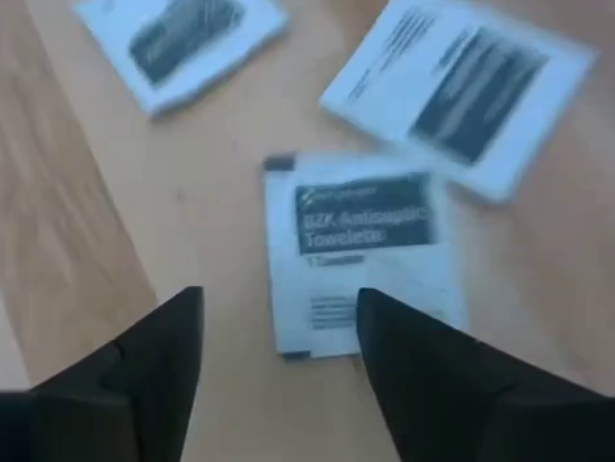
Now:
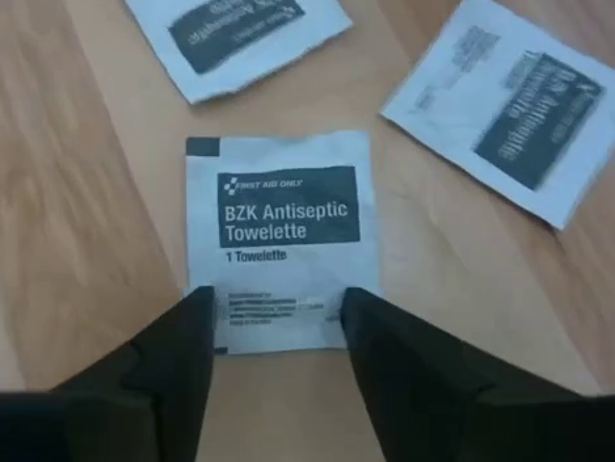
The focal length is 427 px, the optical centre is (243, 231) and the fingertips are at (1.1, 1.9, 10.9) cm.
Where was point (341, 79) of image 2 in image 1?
[283, 74]
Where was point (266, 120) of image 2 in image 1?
[218, 123]
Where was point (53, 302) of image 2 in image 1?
[48, 306]
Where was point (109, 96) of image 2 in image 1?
[83, 119]
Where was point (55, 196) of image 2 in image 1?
[45, 213]
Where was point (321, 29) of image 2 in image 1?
[260, 27]
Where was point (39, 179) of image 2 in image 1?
[30, 198]
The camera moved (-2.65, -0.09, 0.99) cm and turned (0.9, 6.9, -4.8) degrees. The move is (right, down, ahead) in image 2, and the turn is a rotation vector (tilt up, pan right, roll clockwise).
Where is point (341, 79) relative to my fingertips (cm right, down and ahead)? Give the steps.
In image 1: (283, 74)
Lens distortion: small
Without the rotation = (283, 74) rotated by (-0.9, -6.9, 4.8) degrees = (244, 84)
Parallax in x = 244 - 341 = -97 px
Pixels from centre = 244 - 243 = 1 px
Depth = (focal length × move right - pixels from centre × move ahead) / parallax = (427 × (-2.65) - 1 × 0.99) / (-97) = (-1131.55 - 0.99) / (-97) = -1132.54 / (-97) = 11.7 cm
Right of the camera = (x - centre x) × depth / focal length = (341 - 243) × 11.7 / 427 = 2.7 cm
Down from the camera = (y - centre y) × depth / focal length = (79 - 231) × 11.7 / 427 = -4.2 cm
Offset = (right, down, depth) - fingertips = (2.7, -4.2, 11.7) - (1.1, 1.9, 10.9) = (1.6, -6.1, 0.8) cm
If I closed now, would that point be between the fingertips? no
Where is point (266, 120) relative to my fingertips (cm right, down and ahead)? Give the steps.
In image 1: (218, 123)
Lens distortion: small
Without the rotation = (218, 123) rotated by (-0.9, -6.9, 4.8) degrees = (175, 125)
Parallax in x = 175 - 266 = -91 px
Pixels from centre = 175 - 243 = -68 px
Depth = (focal length × move right - pixels from centre × move ahead) / parallax = (427 × (-2.65) - (-68) × 0.99) / (-91) = (-1131.55 - (-67.32)) / (-91) = -1064.23 / (-91) = 11.7 cm
Right of the camera = (x - centre x) × depth / focal length = (266 - 243) × 11.7 / 427 = 0.6 cm
Down from the camera = (y - centre y) × depth / focal length = (120 - 231) × 11.7 / 427 = -3.0 cm
Offset = (right, down, depth) - fingertips = (0.6, -3.0, 11.7) - (1.1, 1.9, 10.9) = (-0.5, -4.9, 0.8) cm
If I closed now, would that point be between the fingertips? no
